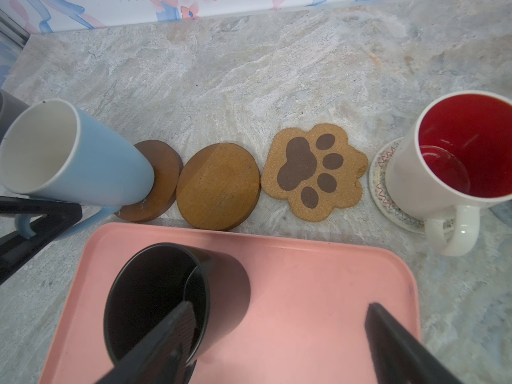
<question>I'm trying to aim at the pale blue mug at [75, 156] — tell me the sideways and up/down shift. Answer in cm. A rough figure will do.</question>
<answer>left 17 and up 3</answer>
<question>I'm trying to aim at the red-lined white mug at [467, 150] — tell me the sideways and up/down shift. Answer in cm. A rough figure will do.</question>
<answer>right 18 and up 3</answer>
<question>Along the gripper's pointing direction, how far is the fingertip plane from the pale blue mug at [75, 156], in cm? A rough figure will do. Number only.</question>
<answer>11</answer>
